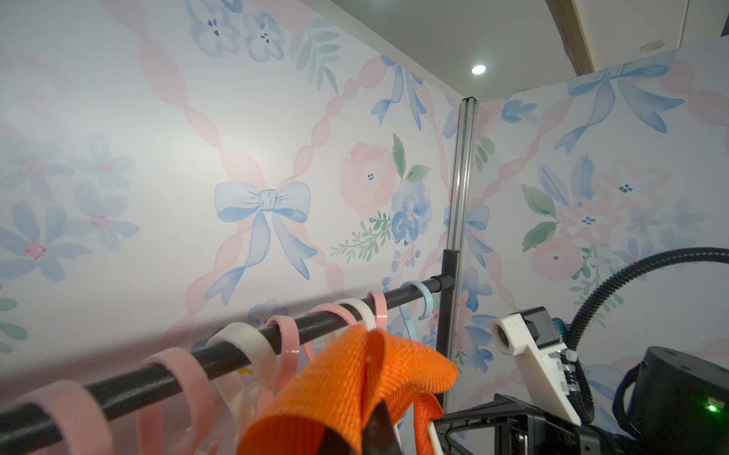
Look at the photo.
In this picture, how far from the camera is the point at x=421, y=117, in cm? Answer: about 58.2 centimeters
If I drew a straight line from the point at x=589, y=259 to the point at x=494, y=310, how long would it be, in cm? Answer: about 23.1 centimeters
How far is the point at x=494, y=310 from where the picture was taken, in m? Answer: about 0.658 meters
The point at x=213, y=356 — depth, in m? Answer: about 0.125 meters
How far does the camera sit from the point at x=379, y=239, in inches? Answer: about 21.3 inches
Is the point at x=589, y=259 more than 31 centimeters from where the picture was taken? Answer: yes
